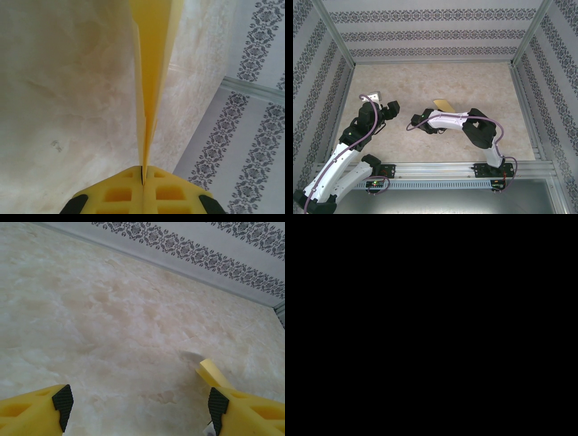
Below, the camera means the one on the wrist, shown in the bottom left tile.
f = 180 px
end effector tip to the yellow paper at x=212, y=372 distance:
32.6 cm
